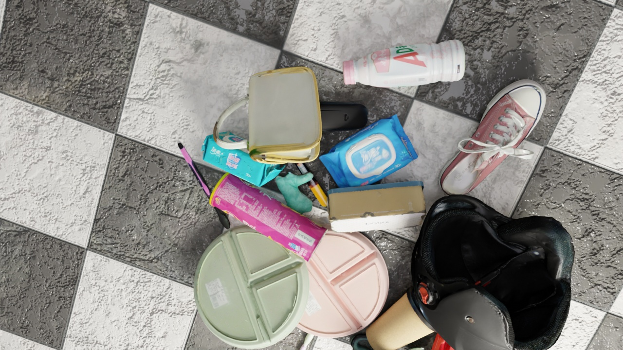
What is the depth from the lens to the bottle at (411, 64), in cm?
75.4
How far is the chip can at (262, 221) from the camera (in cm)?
81.0
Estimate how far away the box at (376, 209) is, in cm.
79.1
